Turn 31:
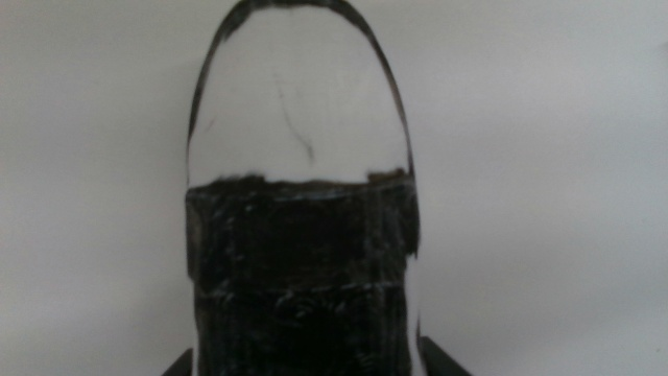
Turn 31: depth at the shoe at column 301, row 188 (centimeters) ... 7.7
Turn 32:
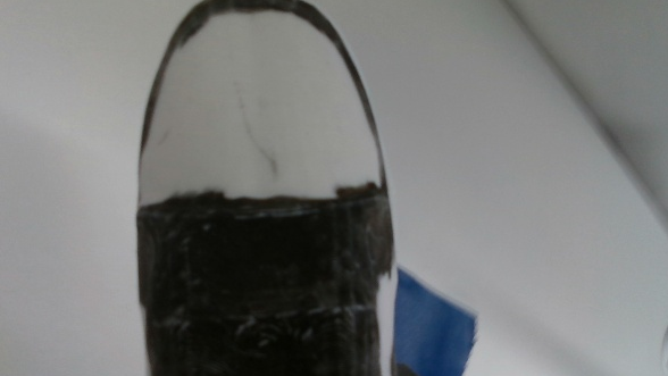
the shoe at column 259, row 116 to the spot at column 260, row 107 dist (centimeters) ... 0.8
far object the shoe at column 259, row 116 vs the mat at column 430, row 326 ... mat
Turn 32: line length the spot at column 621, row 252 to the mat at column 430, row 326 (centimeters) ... 18.8
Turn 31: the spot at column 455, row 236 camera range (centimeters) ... 12.1
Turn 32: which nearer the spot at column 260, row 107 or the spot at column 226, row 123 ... spot at column 226, row 123
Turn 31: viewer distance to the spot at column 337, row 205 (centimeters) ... 7.7
